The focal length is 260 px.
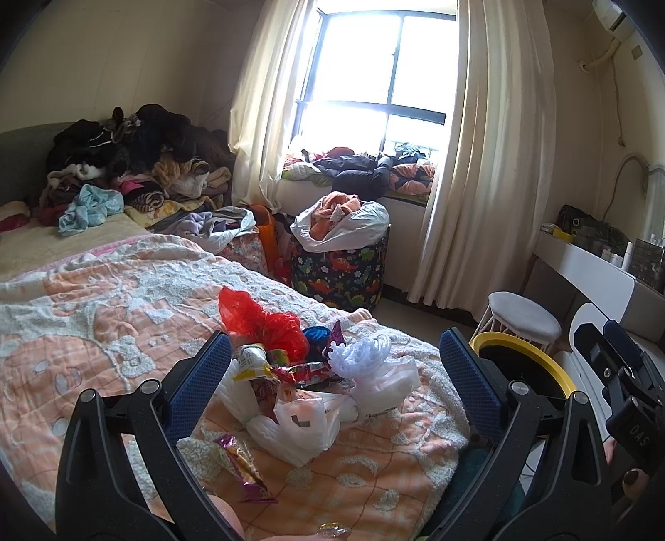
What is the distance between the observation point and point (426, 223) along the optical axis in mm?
1318

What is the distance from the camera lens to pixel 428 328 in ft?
4.521

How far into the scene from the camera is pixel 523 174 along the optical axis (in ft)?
3.262

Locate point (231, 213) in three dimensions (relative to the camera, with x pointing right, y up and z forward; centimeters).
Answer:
(-62.0, 31.8, 147.9)

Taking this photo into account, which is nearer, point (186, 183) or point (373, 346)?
point (373, 346)

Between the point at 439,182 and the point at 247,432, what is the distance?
4.349 ft

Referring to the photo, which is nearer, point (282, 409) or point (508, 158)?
point (282, 409)

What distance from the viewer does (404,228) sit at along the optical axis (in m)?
1.476

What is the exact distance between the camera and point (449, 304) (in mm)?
1388

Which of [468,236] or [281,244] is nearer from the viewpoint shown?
[468,236]

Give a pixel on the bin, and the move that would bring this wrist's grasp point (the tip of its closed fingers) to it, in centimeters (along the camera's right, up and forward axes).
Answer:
(535, 363), offset (43.0, -17.1, 25.1)

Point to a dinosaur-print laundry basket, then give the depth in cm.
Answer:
[341,270], 123.7 cm

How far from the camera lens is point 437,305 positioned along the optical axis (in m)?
1.388

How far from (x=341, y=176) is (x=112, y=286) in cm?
141.0

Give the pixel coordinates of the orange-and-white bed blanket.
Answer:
(104, 316)

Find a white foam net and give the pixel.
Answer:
[358, 354]

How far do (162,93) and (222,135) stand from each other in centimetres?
89.8

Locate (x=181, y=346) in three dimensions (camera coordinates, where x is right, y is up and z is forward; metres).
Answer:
(-0.210, -0.112, 0.299)

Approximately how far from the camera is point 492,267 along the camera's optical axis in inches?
48.38

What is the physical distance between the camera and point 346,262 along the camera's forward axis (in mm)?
1217

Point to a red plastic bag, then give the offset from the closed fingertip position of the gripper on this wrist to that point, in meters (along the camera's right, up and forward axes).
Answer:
[257,320], offset (-0.101, -0.041, 0.205)

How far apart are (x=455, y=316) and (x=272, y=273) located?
1238mm
